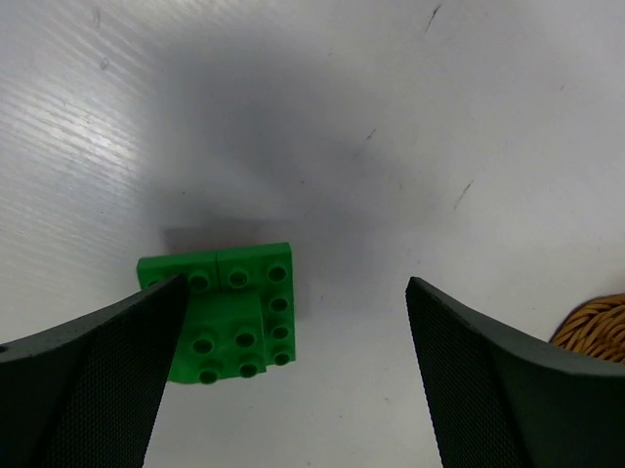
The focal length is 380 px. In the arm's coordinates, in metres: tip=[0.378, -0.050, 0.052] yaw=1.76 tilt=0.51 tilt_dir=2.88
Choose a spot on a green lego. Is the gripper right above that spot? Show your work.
Green lego: pixel (239, 324)
Going straight down, the gripper lands at: (289, 263)
Error right in the image ~ -0.023 m
Error up in the image ~ -0.017 m
Image right, in the arm's axes = (cos(yaw), sin(yaw)) = (cos(1.76), sin(1.76)) = (-0.188, 0.982)
Image up, in the arm's axes = (-sin(yaw), cos(yaw)) = (-0.982, -0.188)
Move = error right * image right + error up * image up = -0.023 * (-0.188, 0.982) + (-0.017) * (-0.982, -0.188) = (0.021, -0.019) m
Target = tip + move = (0.378, -0.050) + (0.021, -0.019) = (0.399, -0.069) m
Distance to move = sqrt(0.021**2 + (-0.019)**2) = 0.028 m
Lined up (within 0.02 m)? 0.028 >= 0.02, so no
